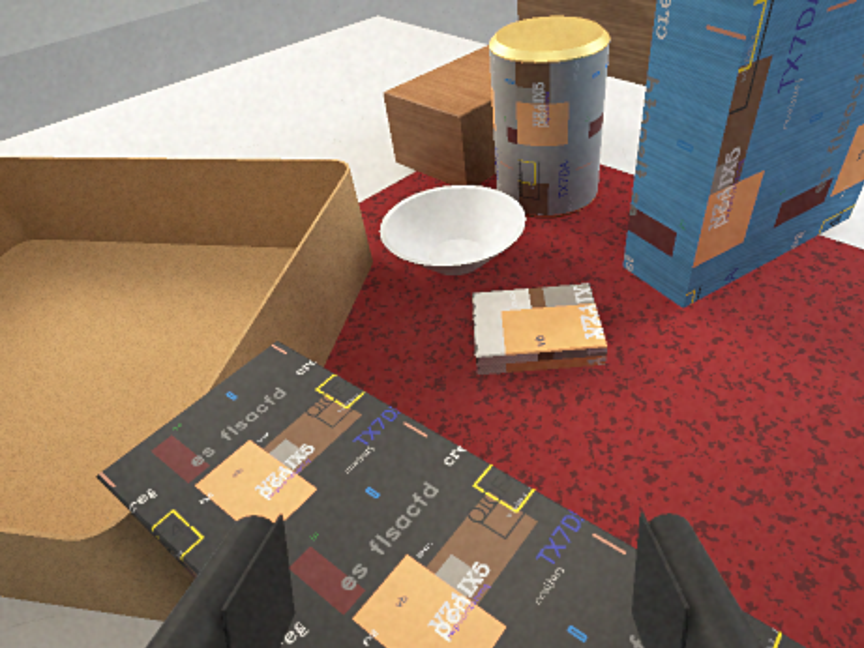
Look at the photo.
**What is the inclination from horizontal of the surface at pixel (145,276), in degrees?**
approximately 0°

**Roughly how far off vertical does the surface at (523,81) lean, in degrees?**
approximately 0°

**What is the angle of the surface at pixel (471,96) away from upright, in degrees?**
approximately 89°

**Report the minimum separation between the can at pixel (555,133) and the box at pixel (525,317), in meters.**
approximately 0.09 m

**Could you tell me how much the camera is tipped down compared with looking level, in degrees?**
approximately 41°

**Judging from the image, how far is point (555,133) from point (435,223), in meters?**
approximately 0.10 m

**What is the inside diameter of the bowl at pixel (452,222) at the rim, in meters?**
approximately 0.09 m

